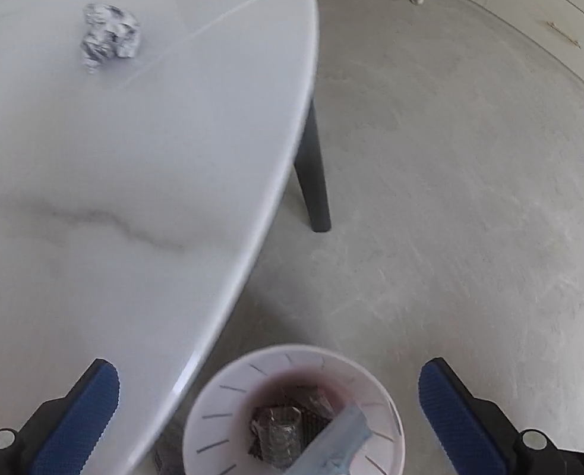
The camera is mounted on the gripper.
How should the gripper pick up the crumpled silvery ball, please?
Pinch it gently from both sides
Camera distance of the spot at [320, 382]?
approximately 21.0 in
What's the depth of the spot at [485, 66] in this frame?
approximately 47.6 in
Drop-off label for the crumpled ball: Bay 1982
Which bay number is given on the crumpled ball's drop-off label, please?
Bay 1982
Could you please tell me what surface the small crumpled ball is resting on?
A white, marble-look tabletop
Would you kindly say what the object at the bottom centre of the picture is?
It is a round white bin with some rubbish inside.
